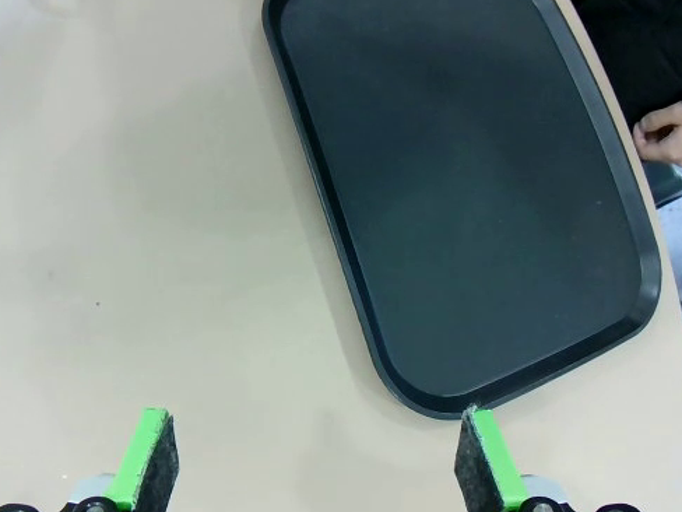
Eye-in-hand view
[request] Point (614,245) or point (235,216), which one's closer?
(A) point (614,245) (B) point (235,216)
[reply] (B) point (235,216)
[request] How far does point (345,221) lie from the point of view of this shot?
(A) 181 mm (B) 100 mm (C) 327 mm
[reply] (C) 327 mm
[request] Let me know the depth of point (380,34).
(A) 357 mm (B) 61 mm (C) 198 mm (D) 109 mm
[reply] (A) 357 mm
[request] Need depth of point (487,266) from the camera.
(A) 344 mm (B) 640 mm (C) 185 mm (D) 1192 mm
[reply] (A) 344 mm
